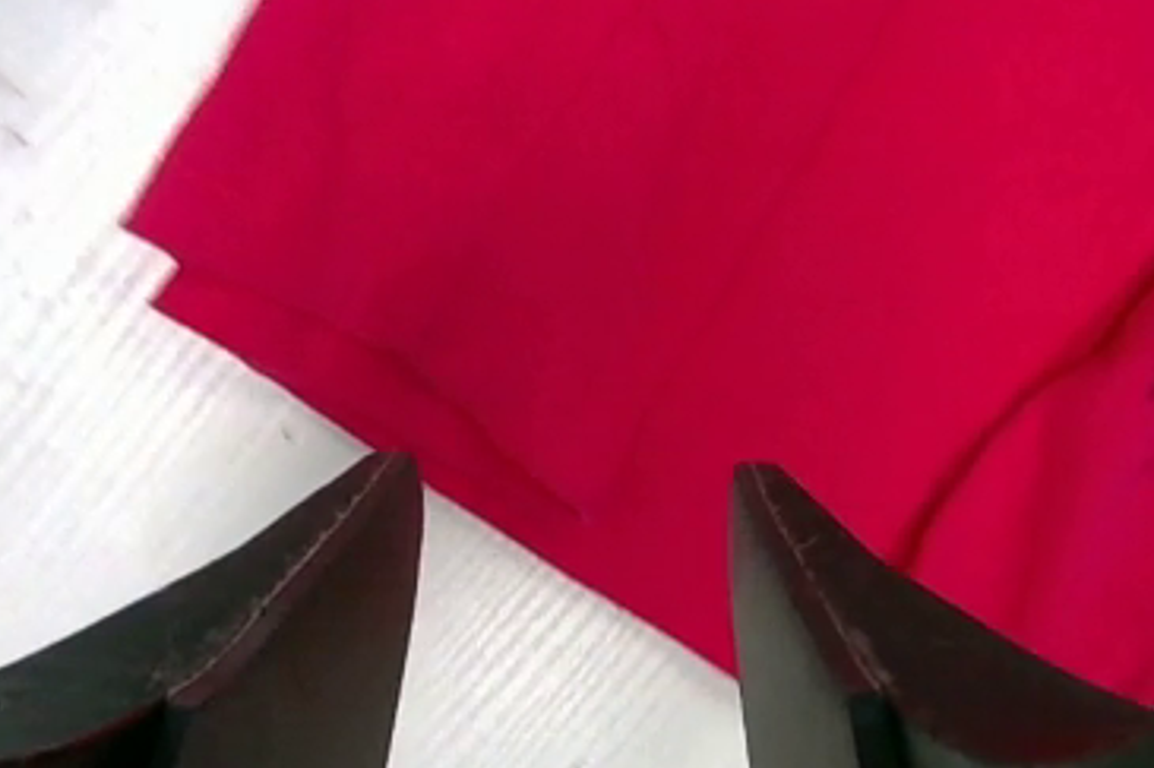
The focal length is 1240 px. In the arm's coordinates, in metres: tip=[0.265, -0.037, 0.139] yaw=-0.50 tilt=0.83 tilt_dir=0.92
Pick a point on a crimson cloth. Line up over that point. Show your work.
Crimson cloth: pixel (918, 39)
Where the gripper would land: (503, 387)
Error right in the picture ≈ 0.089 m
Error up in the picture ≈ 0.076 m
Picture right, in the arm's axes = (cos(yaw), sin(yaw)) = (cos(-0.50), sin(-0.50)) = (0.878, -0.479)
Picture up, in the arm's axes = (-sin(yaw), cos(yaw)) = (0.479, 0.878)
Move = error right × picture right + error up × picture up = 0.089 × (0.878, -0.479) + 0.076 × (0.479, 0.878) = (0.115, 0.024) m
Target = tip + move = (0.265, -0.037) + (0.115, 0.024) = (0.380, -0.013) m
Distance to move = √(0.115² + 0.024²) = 0.117 m
Lined up already (within 0.02 m)? 0.117 ≥ 0.02, so no
